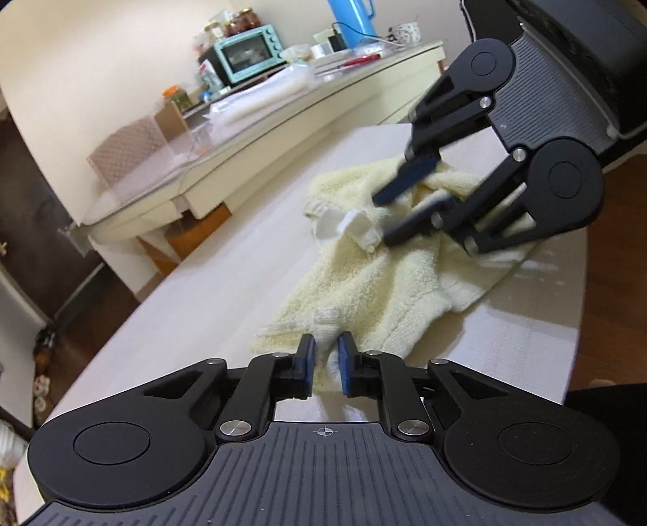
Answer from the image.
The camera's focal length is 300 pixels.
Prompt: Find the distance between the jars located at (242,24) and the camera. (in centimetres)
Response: about 133.0 centimetres

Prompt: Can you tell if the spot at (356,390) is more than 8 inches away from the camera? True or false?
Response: false

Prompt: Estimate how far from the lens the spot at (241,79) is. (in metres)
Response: about 1.426 metres

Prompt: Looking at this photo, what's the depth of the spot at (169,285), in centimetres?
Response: about 31.3 centimetres

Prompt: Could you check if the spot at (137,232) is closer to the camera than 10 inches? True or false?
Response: false

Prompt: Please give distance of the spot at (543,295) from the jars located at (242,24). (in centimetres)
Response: about 198.3 centimetres

